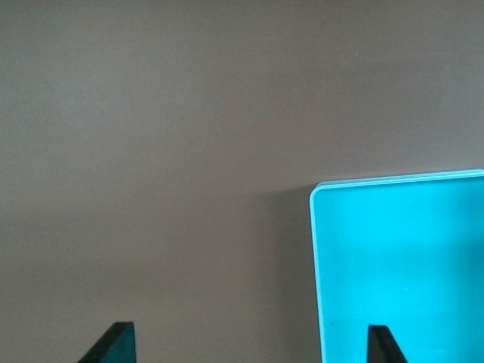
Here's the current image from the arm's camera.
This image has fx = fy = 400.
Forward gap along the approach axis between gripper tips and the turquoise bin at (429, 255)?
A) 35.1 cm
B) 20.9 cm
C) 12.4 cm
A

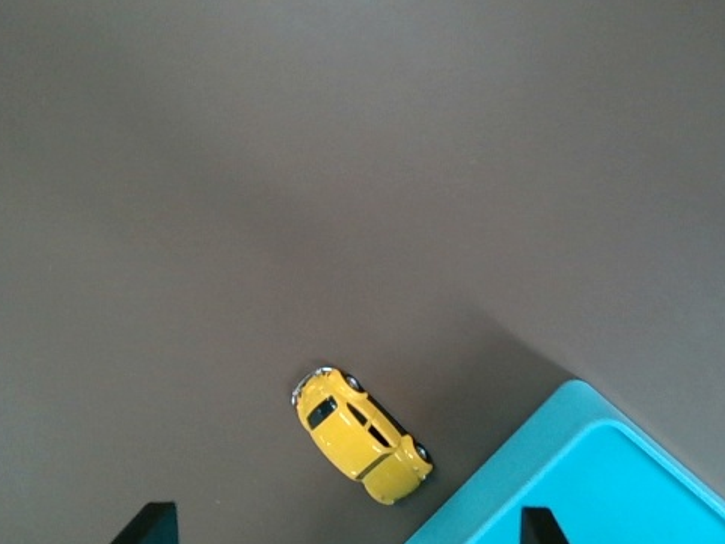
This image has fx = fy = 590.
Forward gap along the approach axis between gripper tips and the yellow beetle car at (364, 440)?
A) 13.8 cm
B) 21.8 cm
B

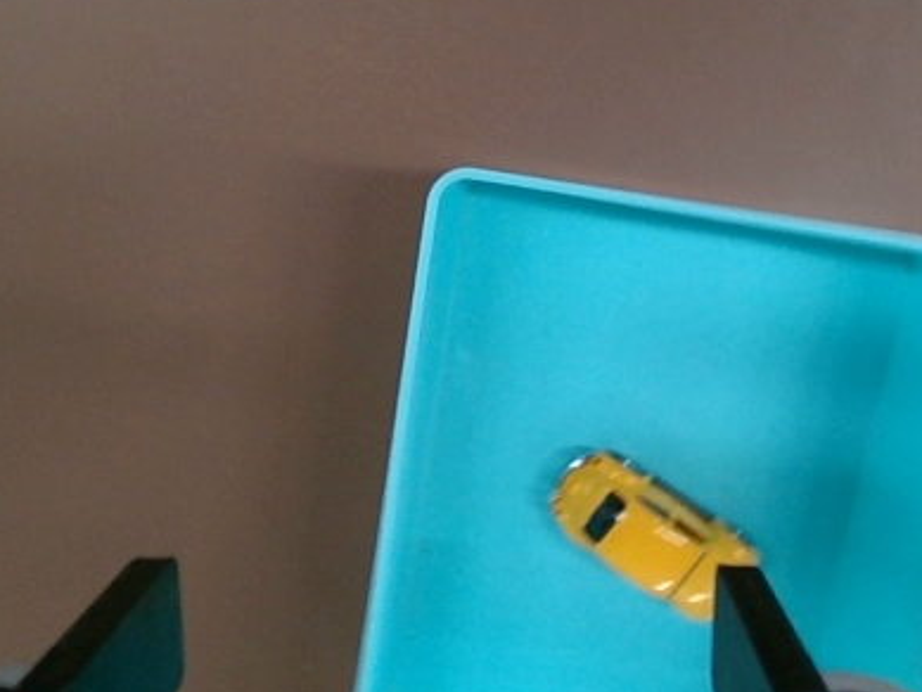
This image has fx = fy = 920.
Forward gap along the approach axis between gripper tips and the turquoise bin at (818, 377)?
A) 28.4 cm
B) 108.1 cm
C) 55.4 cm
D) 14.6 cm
A

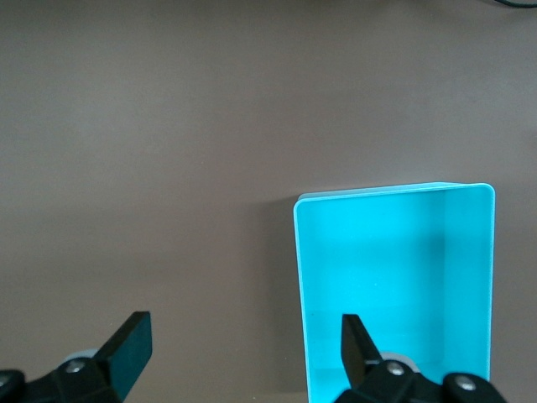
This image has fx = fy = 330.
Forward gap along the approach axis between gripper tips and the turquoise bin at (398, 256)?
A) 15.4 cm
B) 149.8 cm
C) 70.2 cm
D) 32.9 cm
D

